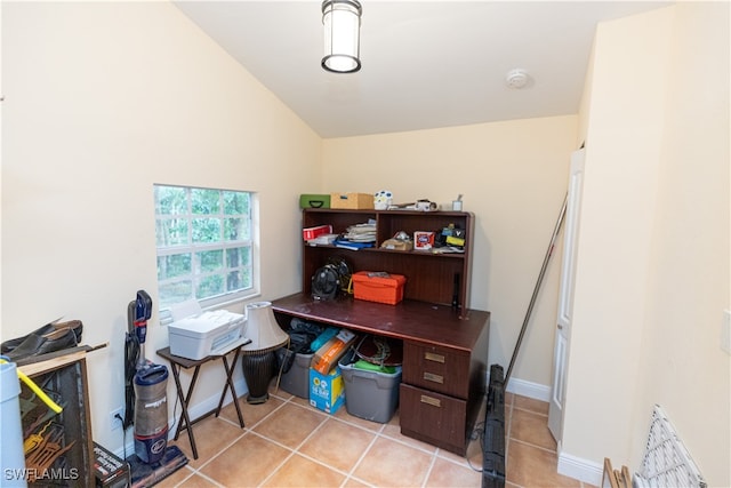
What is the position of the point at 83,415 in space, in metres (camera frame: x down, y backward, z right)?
(0.71, -1.38, -1.17)

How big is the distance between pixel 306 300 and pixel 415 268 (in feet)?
3.28

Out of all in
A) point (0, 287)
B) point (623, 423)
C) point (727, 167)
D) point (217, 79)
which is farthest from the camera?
point (217, 79)

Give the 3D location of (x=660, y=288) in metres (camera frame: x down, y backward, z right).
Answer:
(0.20, -1.46, 1.30)

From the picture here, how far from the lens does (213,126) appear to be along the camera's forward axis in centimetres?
223

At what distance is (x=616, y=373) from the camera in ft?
5.65

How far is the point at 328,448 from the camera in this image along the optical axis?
2.09m

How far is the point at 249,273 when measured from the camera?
2758 mm

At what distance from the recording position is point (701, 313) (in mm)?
1104

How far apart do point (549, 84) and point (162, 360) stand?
9.89 ft

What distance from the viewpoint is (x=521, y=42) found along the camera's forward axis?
1.82m

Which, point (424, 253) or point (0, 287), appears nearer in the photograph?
point (0, 287)

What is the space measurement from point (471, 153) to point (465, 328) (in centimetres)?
142

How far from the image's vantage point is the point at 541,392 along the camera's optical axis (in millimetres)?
2682

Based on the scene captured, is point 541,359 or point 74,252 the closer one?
point 74,252

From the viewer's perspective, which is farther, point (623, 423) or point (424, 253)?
point (424, 253)

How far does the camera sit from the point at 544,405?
2631 mm

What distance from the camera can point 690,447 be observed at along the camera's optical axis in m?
1.10

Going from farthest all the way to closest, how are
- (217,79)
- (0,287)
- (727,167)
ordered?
(217,79) → (0,287) → (727,167)

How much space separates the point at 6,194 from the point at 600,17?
2.81 m

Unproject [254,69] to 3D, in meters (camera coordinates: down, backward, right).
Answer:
(-1.27, -2.40, -0.81)

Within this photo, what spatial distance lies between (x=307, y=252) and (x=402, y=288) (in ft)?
3.11

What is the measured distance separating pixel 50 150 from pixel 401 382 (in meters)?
2.26
